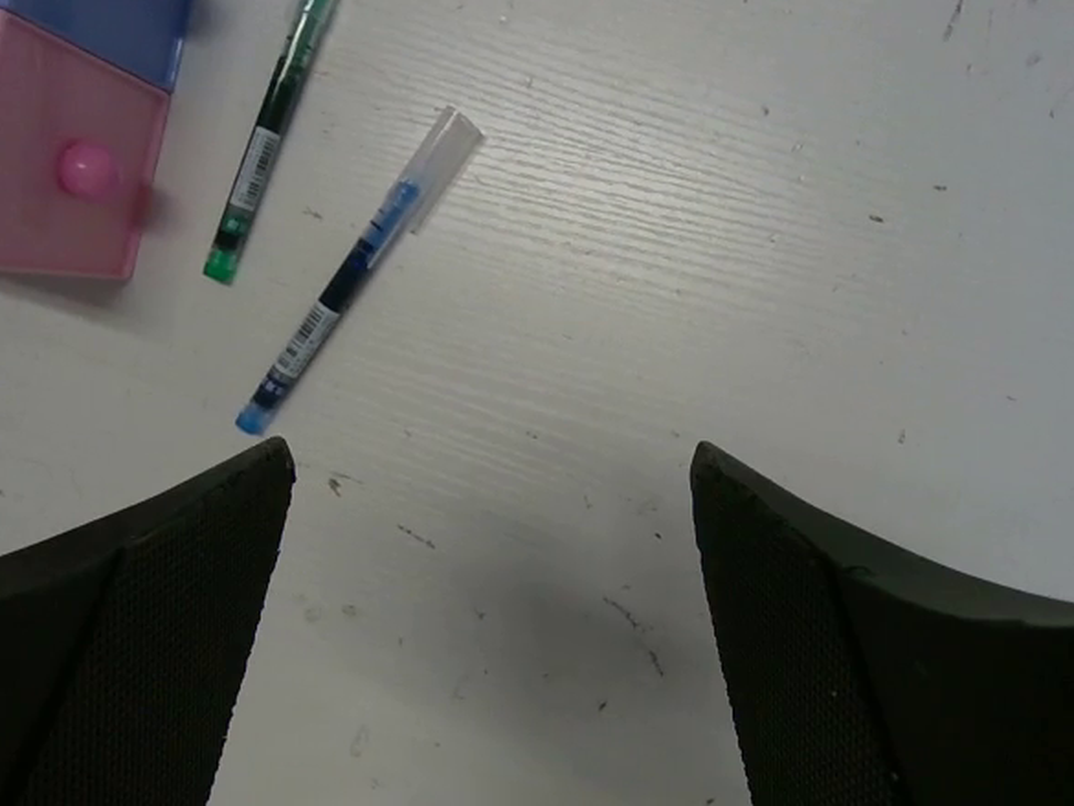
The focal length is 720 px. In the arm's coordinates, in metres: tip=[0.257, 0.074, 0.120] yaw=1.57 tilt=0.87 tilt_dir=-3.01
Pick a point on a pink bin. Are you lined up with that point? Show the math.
Pink bin: pixel (44, 131)
Spot straight below the gripper: (551, 414)
Gap right in the picture ≈ -0.155 m
Gap up in the picture ≈ 0.091 m
Picture right, in the arm's axes = (cos(yaw), sin(yaw)) = (cos(1.57), sin(1.57)) = (0.001, 1.000)
Picture up, in the arm's axes = (-sin(yaw), cos(yaw)) = (-1.000, 0.001)
Move = gap right × picture right + gap up × picture up = -0.155 × (0.001, 1.000) + 0.091 × (-1.000, 0.001) = (-0.091, -0.155) m
New position = tip + move = (0.257, 0.074) + (-0.091, -0.155) = (0.166, -0.081) m
Distance to move = √((-0.091)² + (-0.155)²) = 0.180 m
Lined up (within 0.02 m)? 0.180 ≥ 0.02, so no
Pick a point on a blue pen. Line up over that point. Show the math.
Blue pen: pixel (456, 136)
Spot straight below the gripper: (551, 414)
Gap right in the picture ≈ -0.035 m
Gap up in the picture ≈ 0.099 m
Picture right, in the arm's axes = (cos(yaw), sin(yaw)) = (cos(1.57), sin(1.57)) = (0.001, 1.000)
Picture up, in the arm's axes = (-sin(yaw), cos(yaw)) = (-1.000, 0.001)
Move = gap right × picture right + gap up × picture up = -0.035 × (0.001, 1.000) + 0.099 × (-1.000, 0.001) = (-0.099, -0.035) m
New position = tip + move = (0.257, 0.074) + (-0.099, -0.035) = (0.158, 0.039) m
Distance to move = √((-0.099)² + (-0.035)²) = 0.105 m
Lined up before moving (within 0.02 m)? 0.105 ≥ 0.02, so no
